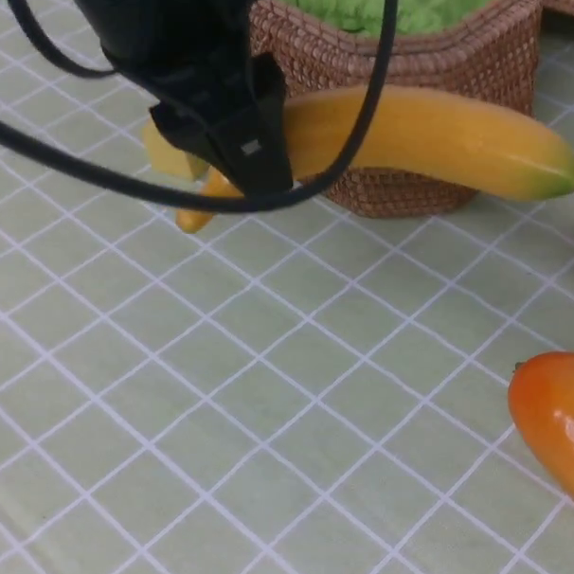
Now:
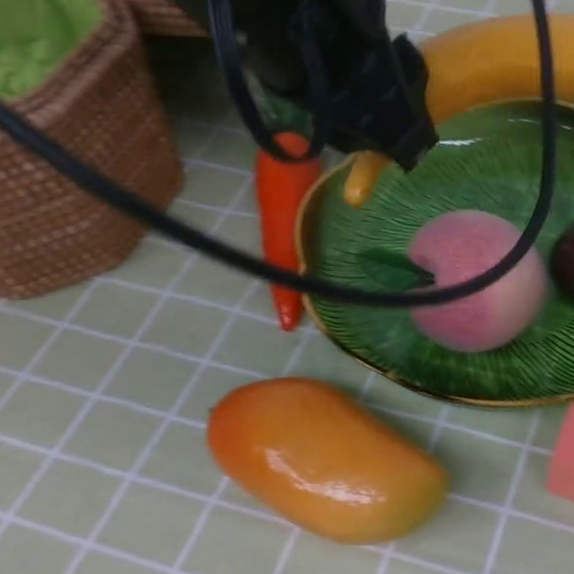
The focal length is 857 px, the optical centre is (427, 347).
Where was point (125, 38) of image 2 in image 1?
[531, 3]
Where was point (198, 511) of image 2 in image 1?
[478, 452]
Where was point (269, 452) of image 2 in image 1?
[568, 420]
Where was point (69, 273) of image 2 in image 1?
[413, 204]
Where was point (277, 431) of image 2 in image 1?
out of view
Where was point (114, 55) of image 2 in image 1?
[518, 17]
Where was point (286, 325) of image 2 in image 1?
out of view
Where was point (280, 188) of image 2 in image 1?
out of view
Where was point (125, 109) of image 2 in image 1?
[513, 70]
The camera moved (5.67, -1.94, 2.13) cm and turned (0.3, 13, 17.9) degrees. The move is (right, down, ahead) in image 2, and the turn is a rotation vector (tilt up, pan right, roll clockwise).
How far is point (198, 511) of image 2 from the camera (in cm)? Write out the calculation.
Match in image 1: (478, 452)
Lens distortion: small
Without the rotation = (478, 452) rotated by (-0.3, -13, -17.9) degrees = (316, 467)
Disparity in x = 316 - 198 = 118 px
Pixels from centre = 316 - 427 = -111 px
Depth = (focal length * move right - pixels from centre * move ahead) / disparity = (857 * 5.67 - (-111) * 2.13) / 118 = (4859.19 - (-236.43)) / 118 = 5095.62 / 118 = 43.2 cm
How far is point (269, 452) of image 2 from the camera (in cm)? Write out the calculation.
Match in image 1: (568, 420)
Lens distortion: small
Without the rotation = (568, 420) rotated by (-0.3, -13, -17.9) degrees = (391, 407)
Disparity in x = 391 - 269 = 122 px
Pixels from centre = 391 - 427 = -36 px
Depth = (focal length * move right - pixels from centre * move ahead) / disparity = (857 * 5.67 - (-36) * 2.13) / 122 = (4859.19 - (-76.68)) / 122 = 4935.87 / 122 = 40.5 cm
